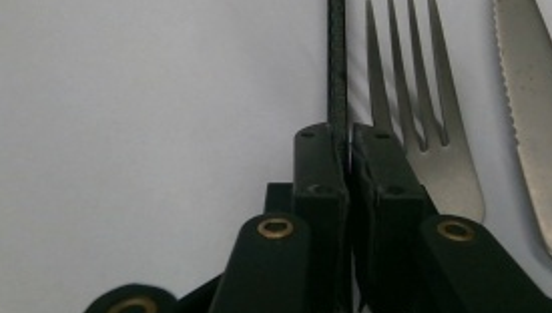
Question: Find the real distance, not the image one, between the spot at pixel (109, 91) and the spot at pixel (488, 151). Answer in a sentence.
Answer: A string stretched from the spot at pixel (109, 91) to the spot at pixel (488, 151) would measure 4.0 in.

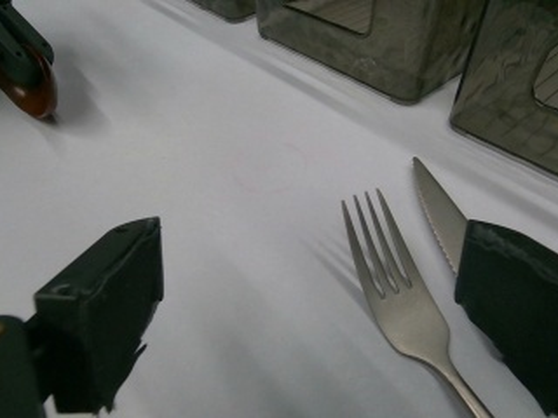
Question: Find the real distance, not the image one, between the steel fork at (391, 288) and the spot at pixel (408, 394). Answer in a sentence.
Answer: A string stretched from the steel fork at (391, 288) to the spot at pixel (408, 394) would measure 1.5 in.

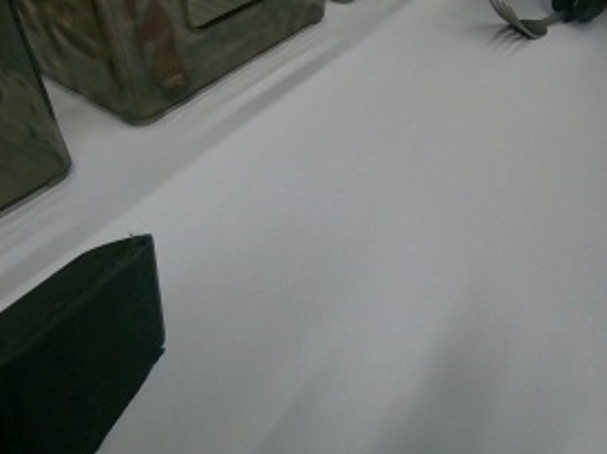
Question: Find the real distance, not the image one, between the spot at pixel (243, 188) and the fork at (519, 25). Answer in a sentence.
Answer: A string stretched from the spot at pixel (243, 188) to the fork at (519, 25) would measure 8.9 in.

